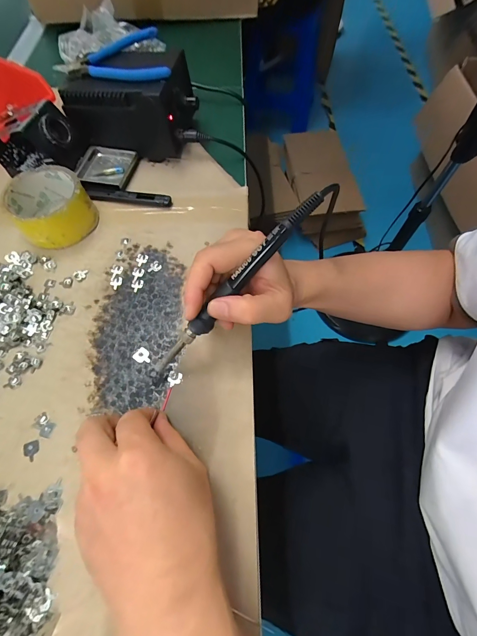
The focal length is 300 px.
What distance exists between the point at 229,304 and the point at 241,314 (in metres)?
0.013

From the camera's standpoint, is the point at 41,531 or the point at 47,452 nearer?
the point at 41,531

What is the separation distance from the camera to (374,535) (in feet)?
1.140

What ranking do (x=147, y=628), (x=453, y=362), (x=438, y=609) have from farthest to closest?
(x=453, y=362) > (x=438, y=609) > (x=147, y=628)

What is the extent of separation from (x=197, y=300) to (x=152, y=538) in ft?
0.505

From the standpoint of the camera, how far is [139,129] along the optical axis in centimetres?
40.1

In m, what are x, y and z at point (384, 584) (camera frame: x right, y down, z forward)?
(0.159, 0.290, 0.330)

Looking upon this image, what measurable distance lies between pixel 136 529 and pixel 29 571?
5.03 inches

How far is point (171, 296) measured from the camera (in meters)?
0.334

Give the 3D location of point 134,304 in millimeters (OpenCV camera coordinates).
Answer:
(-113, -15, 331)

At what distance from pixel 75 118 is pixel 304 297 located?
374 mm

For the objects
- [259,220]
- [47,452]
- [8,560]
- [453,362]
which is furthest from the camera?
[259,220]

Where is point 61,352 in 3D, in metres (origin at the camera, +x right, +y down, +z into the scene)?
(-0.177, 0.035, 0.304)

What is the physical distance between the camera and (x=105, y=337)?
1.027ft

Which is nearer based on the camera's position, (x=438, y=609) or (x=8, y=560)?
(x=8, y=560)

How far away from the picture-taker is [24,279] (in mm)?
342

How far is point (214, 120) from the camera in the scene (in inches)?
20.20

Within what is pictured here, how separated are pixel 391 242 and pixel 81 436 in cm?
100.8

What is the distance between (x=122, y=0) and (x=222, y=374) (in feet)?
2.495

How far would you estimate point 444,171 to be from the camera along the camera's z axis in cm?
70.1

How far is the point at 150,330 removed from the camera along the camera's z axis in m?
0.317

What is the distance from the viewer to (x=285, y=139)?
1.373 m

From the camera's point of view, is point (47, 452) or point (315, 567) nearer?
point (47, 452)
